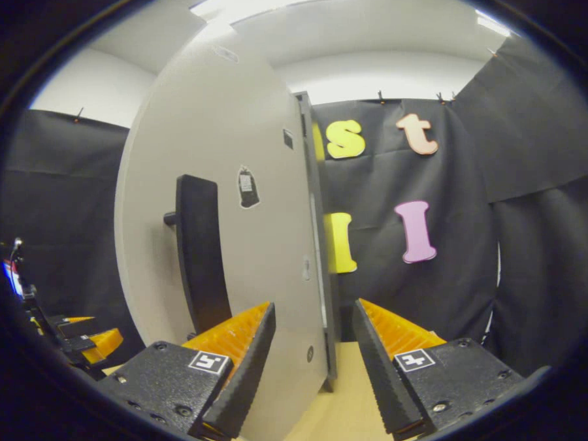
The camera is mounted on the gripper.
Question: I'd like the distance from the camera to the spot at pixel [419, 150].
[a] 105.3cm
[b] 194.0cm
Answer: [a]

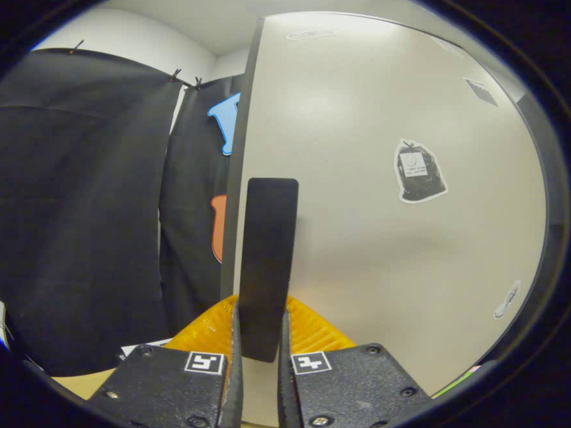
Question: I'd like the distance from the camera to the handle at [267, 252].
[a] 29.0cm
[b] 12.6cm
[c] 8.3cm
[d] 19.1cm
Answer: [b]

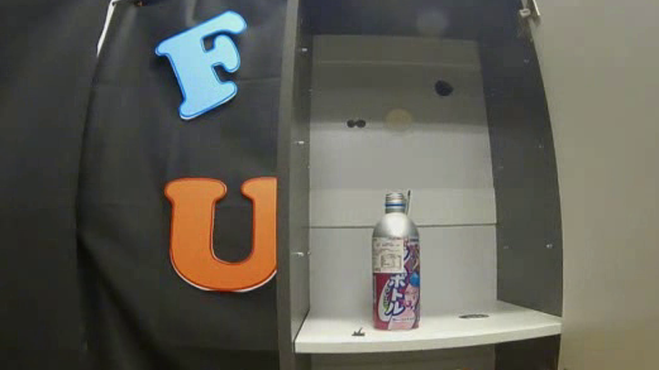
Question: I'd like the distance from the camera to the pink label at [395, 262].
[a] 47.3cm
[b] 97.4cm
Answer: [a]

